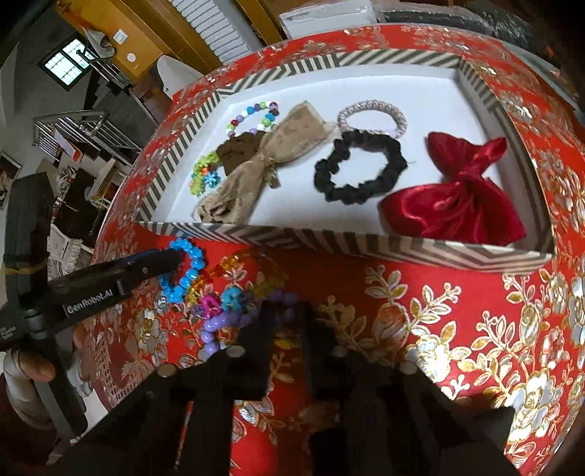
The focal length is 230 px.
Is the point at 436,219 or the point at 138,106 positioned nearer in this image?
the point at 436,219

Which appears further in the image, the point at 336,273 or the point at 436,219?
the point at 336,273

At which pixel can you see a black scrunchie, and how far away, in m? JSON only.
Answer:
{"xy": [360, 167], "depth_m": 0.146}

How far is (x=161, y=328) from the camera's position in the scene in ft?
0.577

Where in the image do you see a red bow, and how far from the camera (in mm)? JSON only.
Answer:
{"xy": [460, 197], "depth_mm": 91}

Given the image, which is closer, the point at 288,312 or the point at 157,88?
the point at 288,312

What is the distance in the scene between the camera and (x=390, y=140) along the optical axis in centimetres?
13.1

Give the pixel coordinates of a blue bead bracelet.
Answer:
[190,264]

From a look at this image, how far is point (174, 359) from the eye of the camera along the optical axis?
0.156m

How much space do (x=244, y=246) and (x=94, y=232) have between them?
3.467m

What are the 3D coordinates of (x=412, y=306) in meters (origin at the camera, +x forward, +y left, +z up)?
(0.103, -0.070, -0.030)

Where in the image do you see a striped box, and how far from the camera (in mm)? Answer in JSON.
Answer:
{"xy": [329, 243], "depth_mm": 116}

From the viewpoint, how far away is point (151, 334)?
178mm

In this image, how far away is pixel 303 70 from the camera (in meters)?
0.203

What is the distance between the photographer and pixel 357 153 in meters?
0.152

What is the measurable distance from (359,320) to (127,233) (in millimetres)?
330

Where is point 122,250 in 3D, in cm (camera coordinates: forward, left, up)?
(26.9, 23.5, 0.1)

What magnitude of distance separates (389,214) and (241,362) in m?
0.108

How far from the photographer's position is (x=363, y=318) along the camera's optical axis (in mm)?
113

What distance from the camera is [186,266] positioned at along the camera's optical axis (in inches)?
7.39

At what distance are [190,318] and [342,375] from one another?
13.4cm
